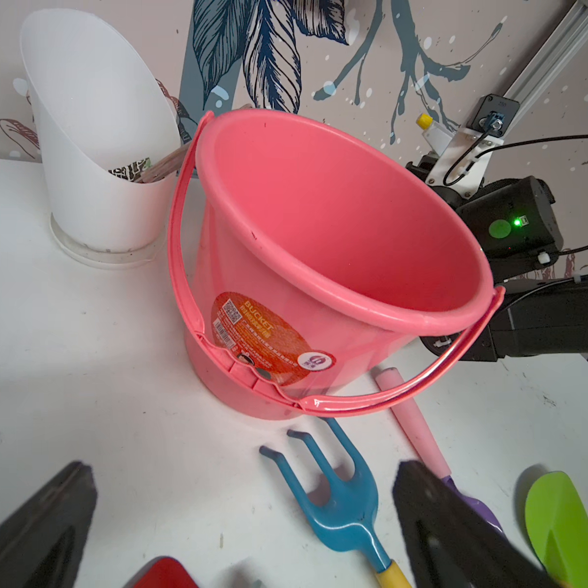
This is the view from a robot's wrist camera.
Compute the x-y correction (tool frame, no approach) needed to point the gripper at the blue fork seen at (341, 521). Roughly is fine.
Right by 7 cm / down by 17 cm.

how much further forward from the gripper tips to the blue fork seen at (341, 521)
Roughly is fine.
8 cm.

Along the approach direction, how far is the bucket seen at (282, 301) past the fingertips? Roughly is fine.
10 cm.

What's the lateral misalignment of the bucket seen at (282, 301) relative to the jaws? Roughly is fine.
Right by 2 cm.

